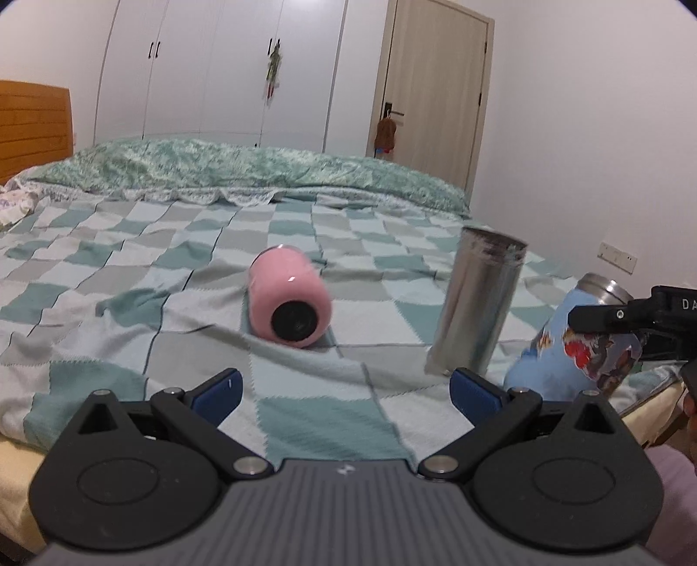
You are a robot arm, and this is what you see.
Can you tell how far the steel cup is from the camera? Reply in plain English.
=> Around 263 mm.
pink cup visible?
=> Yes.
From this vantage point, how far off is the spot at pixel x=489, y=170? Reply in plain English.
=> I'd say 2287 mm.
